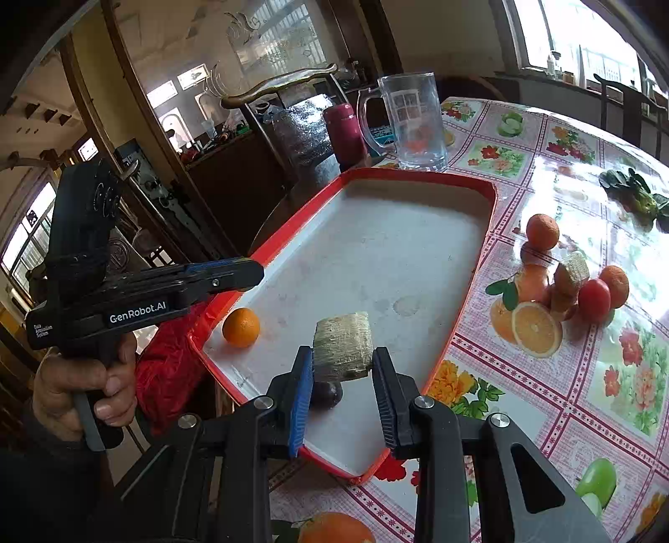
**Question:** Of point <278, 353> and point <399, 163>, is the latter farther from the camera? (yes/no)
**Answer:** yes

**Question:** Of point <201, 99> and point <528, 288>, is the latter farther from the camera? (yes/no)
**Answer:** no

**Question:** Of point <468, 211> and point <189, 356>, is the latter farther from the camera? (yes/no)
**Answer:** yes

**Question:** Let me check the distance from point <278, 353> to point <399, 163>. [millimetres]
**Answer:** about 331 millimeters

